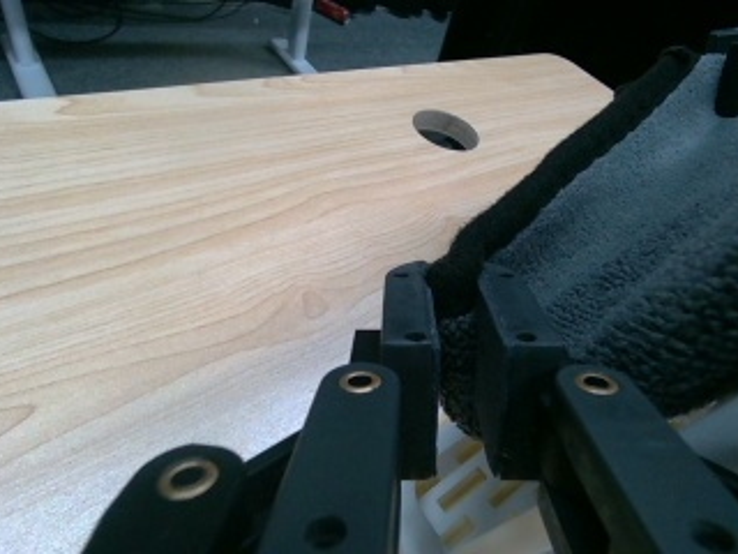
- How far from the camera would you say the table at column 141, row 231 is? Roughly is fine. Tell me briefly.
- Somewhere near 23 cm.
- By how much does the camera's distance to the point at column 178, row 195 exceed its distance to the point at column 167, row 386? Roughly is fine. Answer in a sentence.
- I'd say 7 cm.
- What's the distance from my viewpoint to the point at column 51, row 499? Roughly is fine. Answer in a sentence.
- The point at column 51, row 499 sits about 15 cm away.
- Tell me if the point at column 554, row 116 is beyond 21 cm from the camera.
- yes
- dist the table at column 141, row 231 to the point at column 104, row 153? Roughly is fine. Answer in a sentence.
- The distance is about 6 cm.
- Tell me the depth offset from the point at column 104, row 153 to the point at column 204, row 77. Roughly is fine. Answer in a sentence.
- The point at column 204, row 77 sits 123 cm further back.
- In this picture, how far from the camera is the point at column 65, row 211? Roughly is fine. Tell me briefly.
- Looks like 23 cm.
